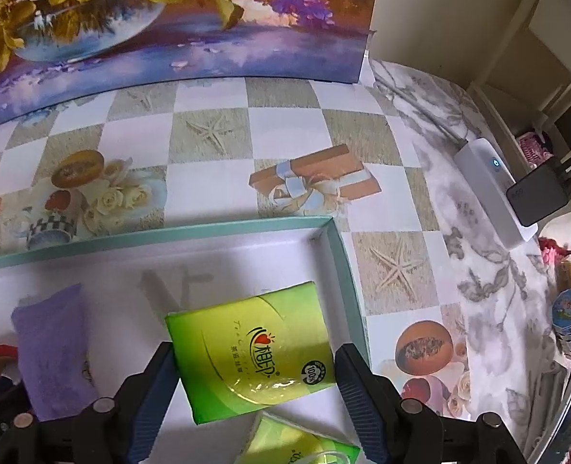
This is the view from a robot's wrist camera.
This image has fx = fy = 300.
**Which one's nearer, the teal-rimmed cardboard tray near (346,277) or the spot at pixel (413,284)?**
teal-rimmed cardboard tray near (346,277)

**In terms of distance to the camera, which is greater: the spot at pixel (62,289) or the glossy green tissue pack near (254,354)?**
spot at pixel (62,289)

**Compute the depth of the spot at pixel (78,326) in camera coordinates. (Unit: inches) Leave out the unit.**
5.5

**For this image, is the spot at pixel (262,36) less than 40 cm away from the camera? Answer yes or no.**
yes

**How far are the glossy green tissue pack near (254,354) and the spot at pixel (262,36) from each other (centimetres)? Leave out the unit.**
27.3

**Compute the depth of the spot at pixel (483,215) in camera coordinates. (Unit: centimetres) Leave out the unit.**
25.0

